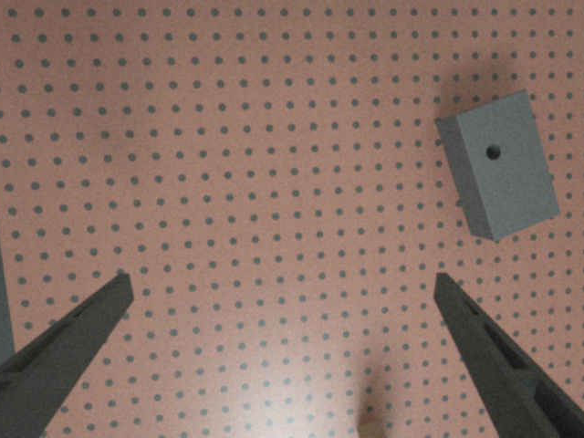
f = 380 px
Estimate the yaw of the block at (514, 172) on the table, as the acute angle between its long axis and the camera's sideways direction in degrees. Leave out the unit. 69
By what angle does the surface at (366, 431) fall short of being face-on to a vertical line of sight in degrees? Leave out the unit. 90
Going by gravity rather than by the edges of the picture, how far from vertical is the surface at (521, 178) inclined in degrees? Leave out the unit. 90
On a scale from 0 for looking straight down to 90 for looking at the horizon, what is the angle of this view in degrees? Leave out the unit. 7
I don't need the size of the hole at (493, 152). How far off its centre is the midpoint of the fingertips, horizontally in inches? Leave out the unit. 4
